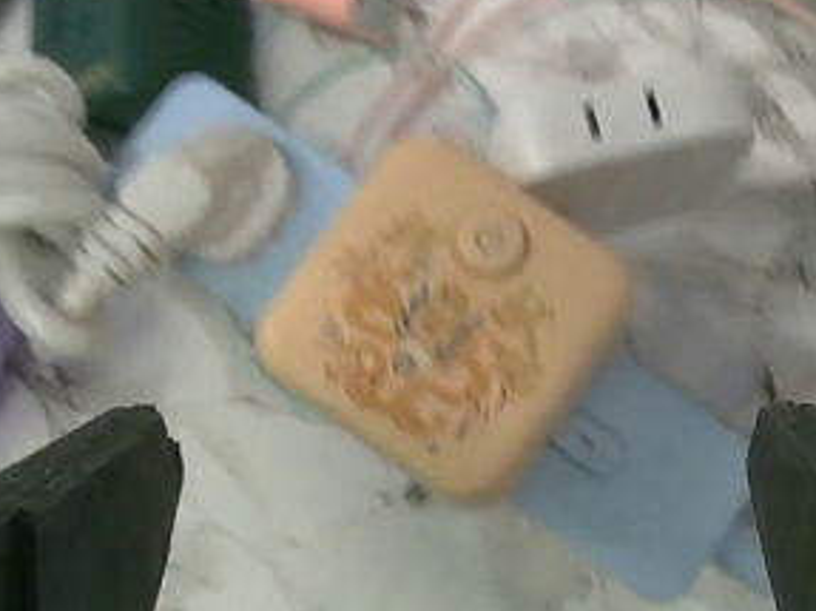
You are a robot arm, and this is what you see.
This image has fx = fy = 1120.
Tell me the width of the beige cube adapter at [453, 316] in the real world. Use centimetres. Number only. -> 5.5
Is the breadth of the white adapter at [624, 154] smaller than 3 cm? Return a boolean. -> false
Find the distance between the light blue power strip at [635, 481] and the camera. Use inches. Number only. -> 10.0
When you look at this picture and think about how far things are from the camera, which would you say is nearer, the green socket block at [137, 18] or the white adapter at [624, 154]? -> white adapter
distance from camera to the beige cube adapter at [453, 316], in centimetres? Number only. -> 20.6
